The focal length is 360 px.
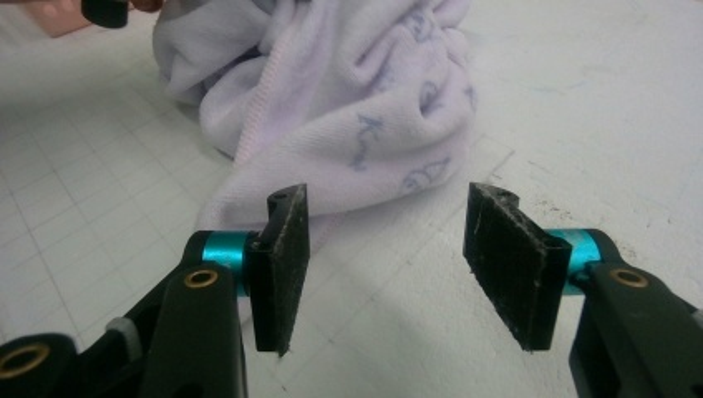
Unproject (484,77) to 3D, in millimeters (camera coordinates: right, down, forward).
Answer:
(93, -84, 250)

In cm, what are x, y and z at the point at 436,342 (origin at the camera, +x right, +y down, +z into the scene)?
(3.3, 5.5, 13.8)

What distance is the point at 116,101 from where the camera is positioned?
26.1 centimetres

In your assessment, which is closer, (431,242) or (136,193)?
(431,242)

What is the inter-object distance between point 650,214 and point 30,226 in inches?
12.26

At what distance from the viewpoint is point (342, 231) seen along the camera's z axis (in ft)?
0.571

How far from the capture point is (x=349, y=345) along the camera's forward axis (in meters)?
0.139

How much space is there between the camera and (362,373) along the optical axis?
0.132 m

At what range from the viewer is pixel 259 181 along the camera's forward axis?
142 millimetres

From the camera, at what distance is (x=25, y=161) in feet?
0.735

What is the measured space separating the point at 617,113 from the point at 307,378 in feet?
0.751

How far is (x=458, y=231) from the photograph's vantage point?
0.556 ft

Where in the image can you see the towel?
[357, 106]

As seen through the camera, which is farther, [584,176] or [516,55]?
[516,55]

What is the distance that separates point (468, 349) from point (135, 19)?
0.413m

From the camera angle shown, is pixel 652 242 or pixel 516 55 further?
pixel 516 55

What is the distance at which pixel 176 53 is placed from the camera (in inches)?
8.17

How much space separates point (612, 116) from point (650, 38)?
111mm
